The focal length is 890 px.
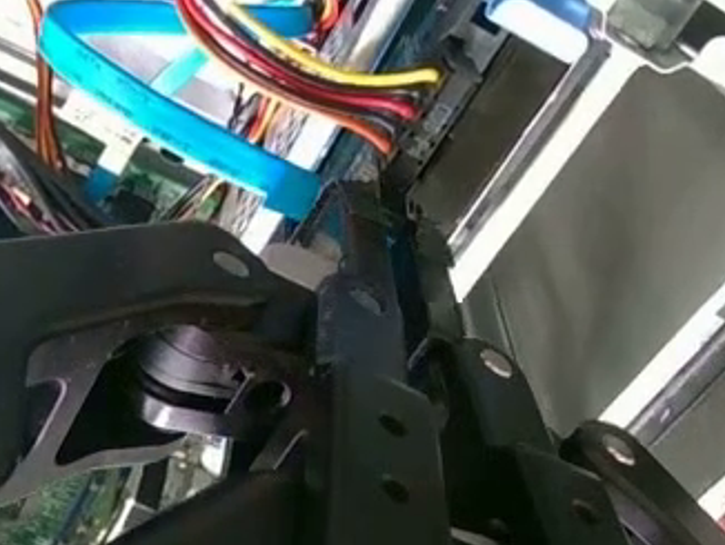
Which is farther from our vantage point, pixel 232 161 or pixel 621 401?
pixel 621 401

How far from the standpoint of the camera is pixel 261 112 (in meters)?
0.242

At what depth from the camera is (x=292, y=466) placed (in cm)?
9.0

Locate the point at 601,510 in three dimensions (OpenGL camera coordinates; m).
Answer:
(0.026, -0.026, -0.095)

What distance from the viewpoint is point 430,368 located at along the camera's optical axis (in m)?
0.130

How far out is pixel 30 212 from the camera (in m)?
0.259

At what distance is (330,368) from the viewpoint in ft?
0.326

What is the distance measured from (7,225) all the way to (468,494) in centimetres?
24.2

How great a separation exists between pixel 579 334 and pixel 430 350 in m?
0.129

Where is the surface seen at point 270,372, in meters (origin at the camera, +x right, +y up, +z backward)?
(-0.011, -0.012, -0.109)

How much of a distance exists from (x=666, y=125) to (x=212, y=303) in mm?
183

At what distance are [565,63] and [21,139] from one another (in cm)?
16.6

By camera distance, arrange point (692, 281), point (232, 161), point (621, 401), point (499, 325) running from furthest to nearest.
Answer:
point (499, 325) → point (692, 281) → point (621, 401) → point (232, 161)

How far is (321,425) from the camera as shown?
0.293 ft

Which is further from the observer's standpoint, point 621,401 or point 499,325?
point 499,325

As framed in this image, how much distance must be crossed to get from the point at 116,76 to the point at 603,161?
0.574 feet

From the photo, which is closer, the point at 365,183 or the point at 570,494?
the point at 570,494

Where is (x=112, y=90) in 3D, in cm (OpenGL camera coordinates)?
(-4.2, 3.0, -14.5)

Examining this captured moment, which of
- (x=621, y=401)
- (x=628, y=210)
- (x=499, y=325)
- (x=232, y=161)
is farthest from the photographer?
(x=499, y=325)

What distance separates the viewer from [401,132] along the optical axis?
15.6 centimetres

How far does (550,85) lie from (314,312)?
0.071 meters

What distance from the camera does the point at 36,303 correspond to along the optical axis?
0.281 ft

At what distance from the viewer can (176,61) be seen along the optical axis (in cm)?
25.3
